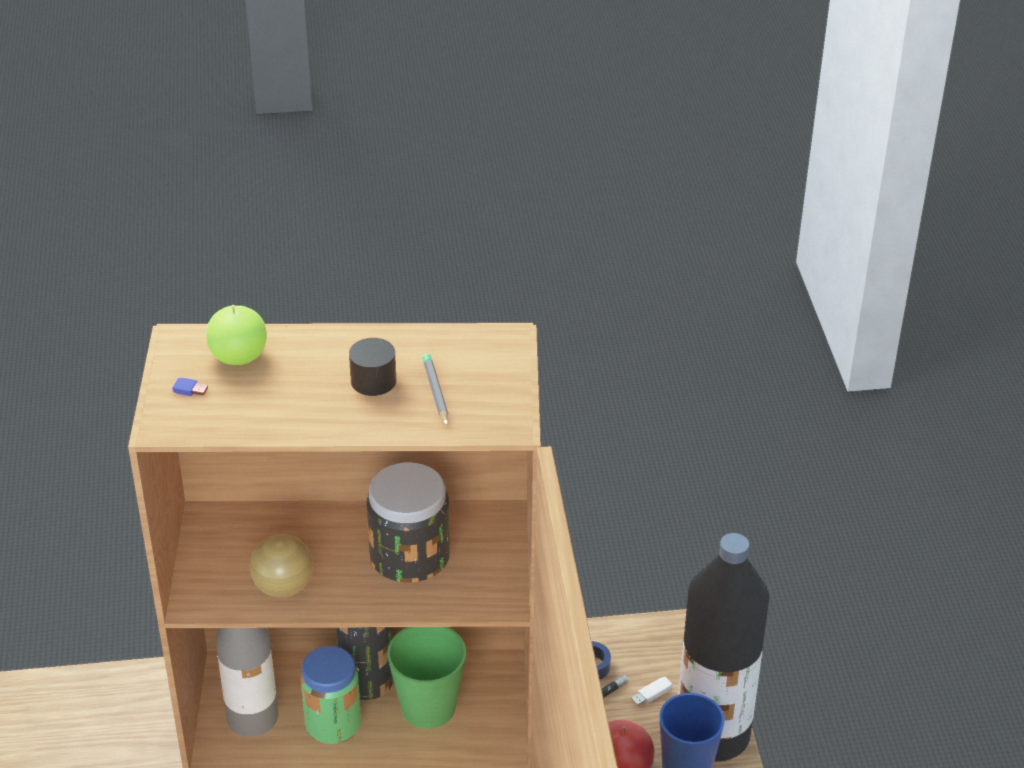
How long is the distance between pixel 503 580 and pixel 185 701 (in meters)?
0.393

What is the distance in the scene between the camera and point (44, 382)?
11.948ft

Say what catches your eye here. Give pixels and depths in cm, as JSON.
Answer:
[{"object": "pencil", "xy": [435, 387], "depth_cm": 189.2}, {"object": "plug", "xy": [652, 691], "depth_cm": 225.7}]

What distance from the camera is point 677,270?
3921 mm

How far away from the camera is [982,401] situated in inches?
142.40

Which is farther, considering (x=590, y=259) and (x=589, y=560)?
(x=590, y=259)

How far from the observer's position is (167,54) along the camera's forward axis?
455.1 cm

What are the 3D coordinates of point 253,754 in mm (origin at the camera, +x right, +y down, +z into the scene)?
(-296, 424, 2187)

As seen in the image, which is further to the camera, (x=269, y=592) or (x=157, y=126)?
(x=157, y=126)

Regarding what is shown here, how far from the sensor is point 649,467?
3.473m

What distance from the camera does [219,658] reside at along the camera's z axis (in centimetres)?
214.0

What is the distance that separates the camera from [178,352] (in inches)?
76.58

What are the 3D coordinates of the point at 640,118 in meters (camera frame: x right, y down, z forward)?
(0.292, -0.604, 4.353)

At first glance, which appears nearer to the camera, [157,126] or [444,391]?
[444,391]

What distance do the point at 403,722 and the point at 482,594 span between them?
0.885 feet

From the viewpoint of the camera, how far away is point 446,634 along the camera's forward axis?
2.208 m

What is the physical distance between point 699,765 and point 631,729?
0.293ft

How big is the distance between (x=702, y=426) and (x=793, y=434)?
16.8cm
